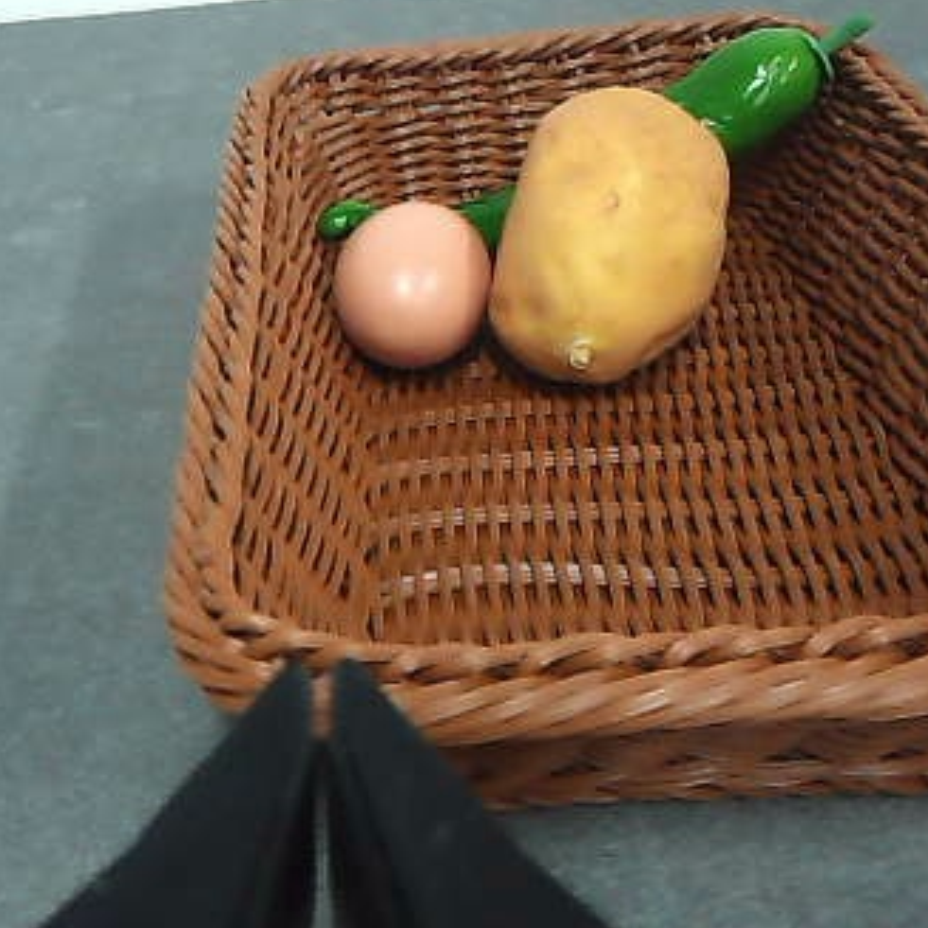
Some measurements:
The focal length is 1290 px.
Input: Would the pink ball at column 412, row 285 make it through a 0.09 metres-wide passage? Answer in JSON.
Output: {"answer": true}
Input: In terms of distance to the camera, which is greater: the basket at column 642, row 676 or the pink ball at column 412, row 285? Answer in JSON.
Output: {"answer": "pink ball"}
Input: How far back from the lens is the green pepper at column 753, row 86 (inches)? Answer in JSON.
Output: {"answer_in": 15.3}
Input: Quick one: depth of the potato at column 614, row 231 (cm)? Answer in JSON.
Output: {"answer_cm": 31.0}
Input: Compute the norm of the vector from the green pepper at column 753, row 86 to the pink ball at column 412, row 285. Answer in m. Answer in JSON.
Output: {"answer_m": 0.134}
